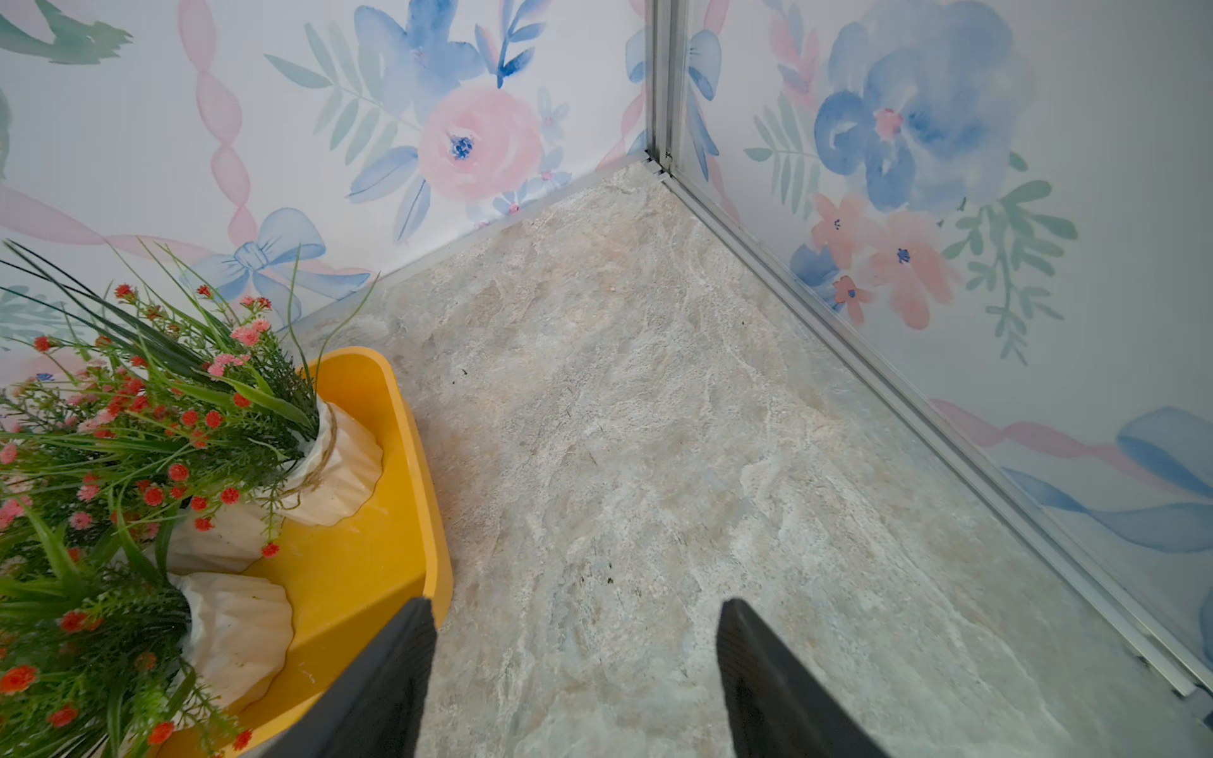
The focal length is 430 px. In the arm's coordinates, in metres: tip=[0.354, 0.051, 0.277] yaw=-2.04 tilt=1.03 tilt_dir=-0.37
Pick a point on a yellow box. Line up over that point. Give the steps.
Yellow box: at (351, 570)
Going straight down, the gripper lands at: (638, 653)
Offset right in the picture ≈ -0.248 m
Offset up in the picture ≈ 0.058 m
Picture right, in the arm's axes = (cos(yaw), sin(yaw)) = (cos(-2.04), sin(-2.04)) = (-0.452, -0.892)
Picture up, in the arm's axes = (-sin(yaw), cos(yaw)) = (0.892, -0.452)
Move = offset right × picture right + offset up × picture up = -0.248 × (-0.452, -0.892) + 0.058 × (0.892, -0.452) = (0.164, 0.195) m
New position = tip + move = (0.354, 0.051) + (0.164, 0.195) = (0.518, 0.246) m
Distance to move = √(0.164² + 0.195²) = 0.255 m
Lined up to begin with (within 0.02 m)? 0.255 ≥ 0.02, so no
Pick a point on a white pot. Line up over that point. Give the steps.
White pot: at (237, 640)
Going straight down, the gripper lands at: (638, 653)
Offset right in the picture ≈ -0.283 m
Offset up in the picture ≈ 0.005 m
Picture right, in the arm's axes = (cos(yaw), sin(yaw)) = (cos(-2.04), sin(-2.04)) = (-0.452, -0.892)
Picture up, in the arm's axes = (-sin(yaw), cos(yaw)) = (0.892, -0.452)
Move = offset right × picture right + offset up × picture up = -0.283 × (-0.452, -0.892) + 0.005 × (0.892, -0.452) = (0.132, 0.250) m
New position = tip + move = (0.354, 0.051) + (0.132, 0.250) = (0.486, 0.301) m
Distance to move = √(0.132² + 0.250²) = 0.283 m
Lined up to begin with (within 0.02 m)? 0.283 ≥ 0.02, so no
